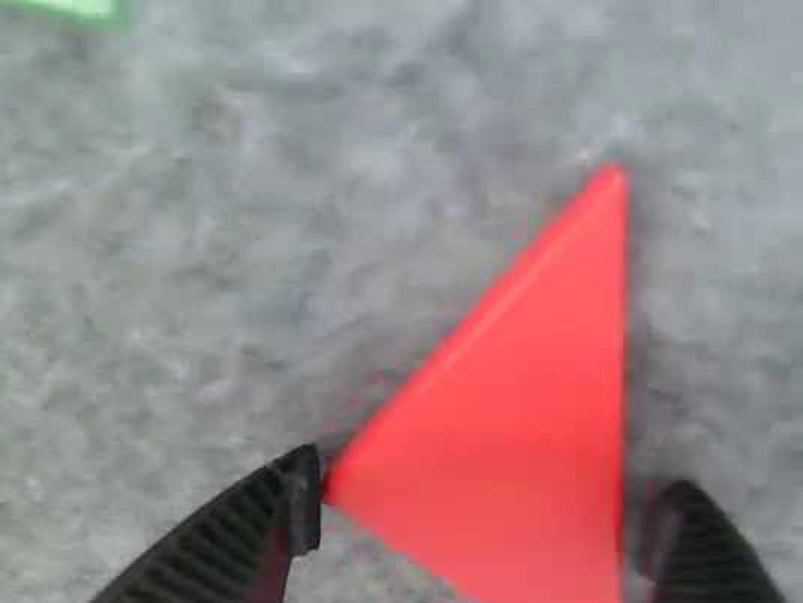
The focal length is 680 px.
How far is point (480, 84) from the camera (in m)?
0.10
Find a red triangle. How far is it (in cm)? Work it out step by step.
Position in the image: (484, 473)
Opposite edges: (371, 420), (618, 423)
Apparent size = sqrt((618 - 371)^2 + (423 - 420)^2) = 247 px
Actual size: about 4.3 cm
Distance from the camera = focal length * actual size / apparent size = 680 * 4.3 / 247 = 11.8 cm
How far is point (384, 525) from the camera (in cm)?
13.1
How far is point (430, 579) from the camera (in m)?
0.14
